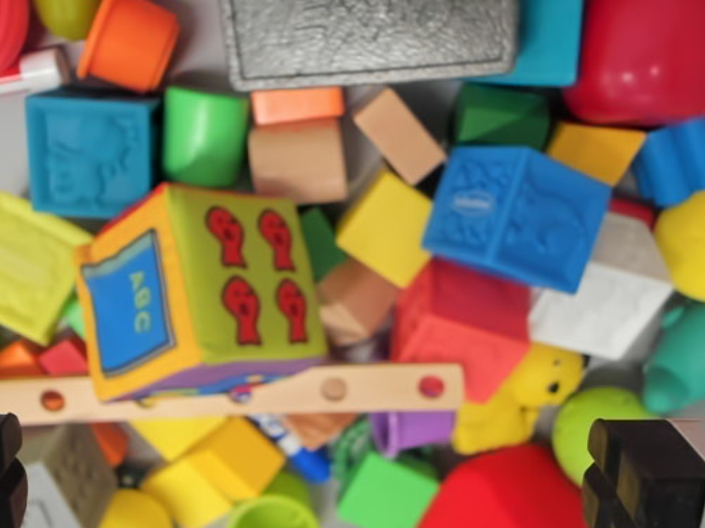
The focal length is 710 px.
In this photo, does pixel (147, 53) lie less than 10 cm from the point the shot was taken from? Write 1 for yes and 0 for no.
0

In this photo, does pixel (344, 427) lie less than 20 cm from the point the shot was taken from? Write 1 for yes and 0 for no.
0

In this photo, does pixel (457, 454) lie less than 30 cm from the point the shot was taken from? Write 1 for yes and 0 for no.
0

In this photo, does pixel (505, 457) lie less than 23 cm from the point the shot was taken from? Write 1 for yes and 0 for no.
0

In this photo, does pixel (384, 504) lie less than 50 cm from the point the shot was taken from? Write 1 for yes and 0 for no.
1

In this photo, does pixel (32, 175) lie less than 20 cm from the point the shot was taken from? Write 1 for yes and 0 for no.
0

